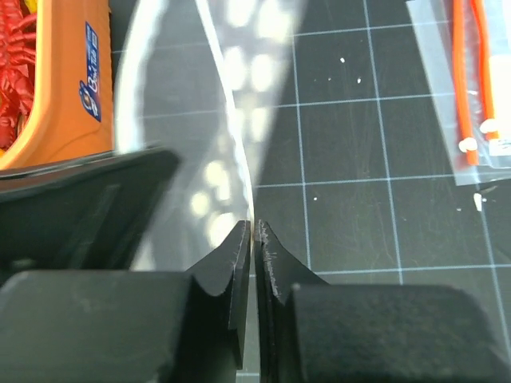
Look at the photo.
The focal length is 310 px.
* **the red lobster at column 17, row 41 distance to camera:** 0.387 meters.
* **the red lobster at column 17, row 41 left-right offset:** Left 0.298 meters.
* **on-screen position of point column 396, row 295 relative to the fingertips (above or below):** Below.
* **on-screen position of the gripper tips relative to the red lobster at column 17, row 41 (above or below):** Below.
